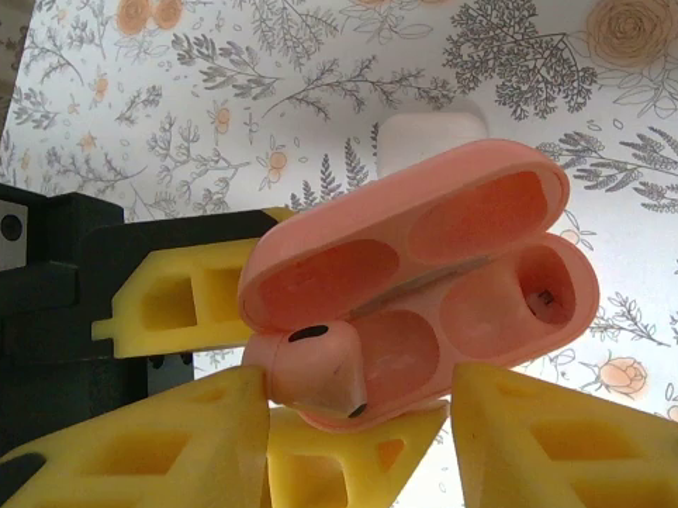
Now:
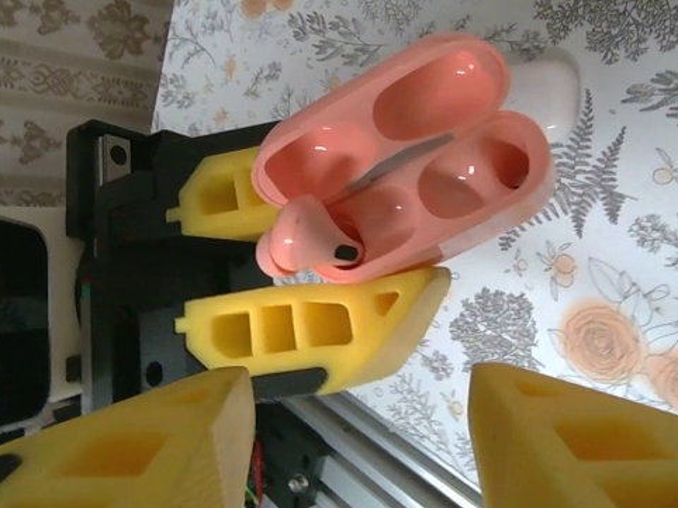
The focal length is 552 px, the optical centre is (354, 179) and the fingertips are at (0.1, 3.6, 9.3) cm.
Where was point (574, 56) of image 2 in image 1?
[483, 109]
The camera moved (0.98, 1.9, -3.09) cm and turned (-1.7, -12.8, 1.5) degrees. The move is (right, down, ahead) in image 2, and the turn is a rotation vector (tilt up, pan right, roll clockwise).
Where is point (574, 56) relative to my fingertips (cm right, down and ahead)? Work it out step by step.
In image 1: (483, 109)
Lens distortion: small
Corrected for the turn = (483, 109) rotated by (1.7, 12.8, -1.5) degrees = (621, 80)
Shift in x = 621 - 574 = 47 px
Pixels from centre = 621 - 354 = 267 px
Depth = (focal length × move right - pixels from centre × move ahead) / shift = (552 × 0.98 - 267 × (-3.09)) / 47 = (540.96 - (-825.03)) / 47 = 1365.99 / 47 = 29.1 cm
Right of the camera = (x - centre x) × depth / focal length = (574 - 354) × 29.1 / 552 = 11.6 cm
Down from the camera = (y - centre y) × depth / focal length = (56 - 179) × 29.1 / 552 = -6.5 cm
Offset = (right, down, depth) - fingertips = (11.6, -6.5, 29.1) - (0.1, 3.6, 9.3) = (11.5, -10.1, 19.8) cm
Between the fingers? no
